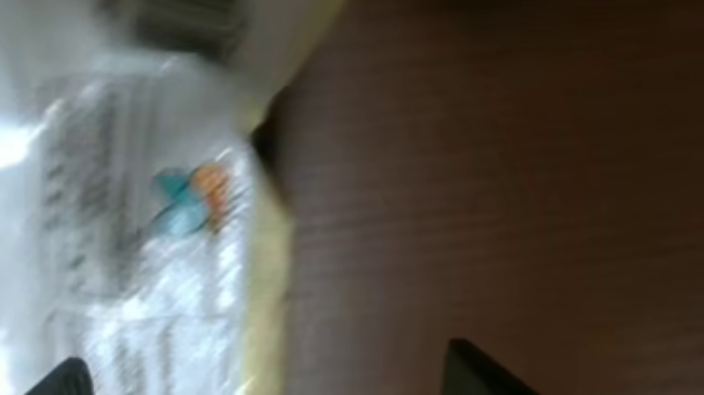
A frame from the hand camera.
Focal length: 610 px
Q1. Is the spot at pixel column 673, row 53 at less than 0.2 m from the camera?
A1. yes

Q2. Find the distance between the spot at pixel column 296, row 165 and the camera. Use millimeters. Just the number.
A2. 149

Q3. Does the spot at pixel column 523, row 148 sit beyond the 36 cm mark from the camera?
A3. no

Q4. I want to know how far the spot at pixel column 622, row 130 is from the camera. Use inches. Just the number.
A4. 6.4

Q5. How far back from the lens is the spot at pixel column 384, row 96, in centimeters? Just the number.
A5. 14.6

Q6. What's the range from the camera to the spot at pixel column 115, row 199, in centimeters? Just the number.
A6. 12.7

